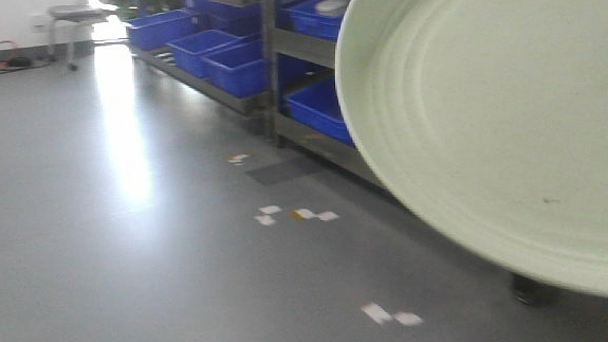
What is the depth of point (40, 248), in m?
1.78
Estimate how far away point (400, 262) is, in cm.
166.5
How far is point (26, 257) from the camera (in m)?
1.71
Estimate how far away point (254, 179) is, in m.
2.25
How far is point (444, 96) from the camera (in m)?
0.25
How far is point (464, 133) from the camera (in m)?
0.24
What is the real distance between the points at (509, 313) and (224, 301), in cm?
79.0
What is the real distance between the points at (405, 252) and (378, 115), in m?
1.52
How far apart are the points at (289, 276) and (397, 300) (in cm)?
33.4
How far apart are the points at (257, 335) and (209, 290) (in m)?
0.25
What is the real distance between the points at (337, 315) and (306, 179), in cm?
92.3
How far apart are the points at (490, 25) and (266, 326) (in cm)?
124.4
